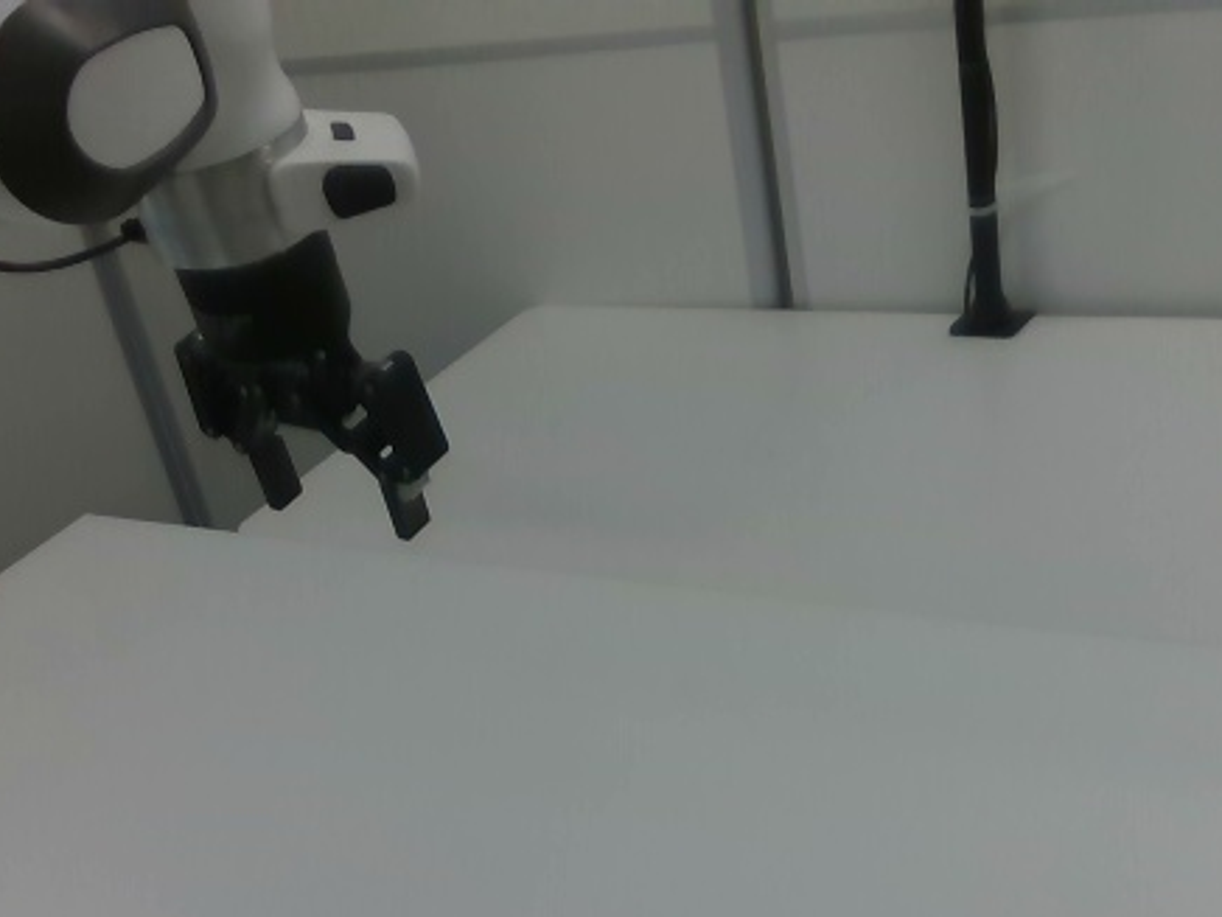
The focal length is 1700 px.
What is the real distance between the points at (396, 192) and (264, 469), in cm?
19.6
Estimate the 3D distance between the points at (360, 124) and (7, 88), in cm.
19.8
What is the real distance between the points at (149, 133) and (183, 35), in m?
0.044
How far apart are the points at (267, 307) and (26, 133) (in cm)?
16.6
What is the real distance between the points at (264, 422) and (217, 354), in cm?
7.1
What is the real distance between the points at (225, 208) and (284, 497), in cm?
20.8
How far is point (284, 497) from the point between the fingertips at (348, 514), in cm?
4.3
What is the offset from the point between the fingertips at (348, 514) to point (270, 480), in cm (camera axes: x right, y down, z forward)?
-4.4, -1.9, 0.5
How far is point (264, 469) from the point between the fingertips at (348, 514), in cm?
5.2
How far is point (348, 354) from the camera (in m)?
0.842
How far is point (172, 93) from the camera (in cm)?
69.1
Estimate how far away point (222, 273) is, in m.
0.814
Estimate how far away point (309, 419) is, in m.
0.857
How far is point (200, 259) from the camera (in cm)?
78.1
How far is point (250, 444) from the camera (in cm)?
90.8
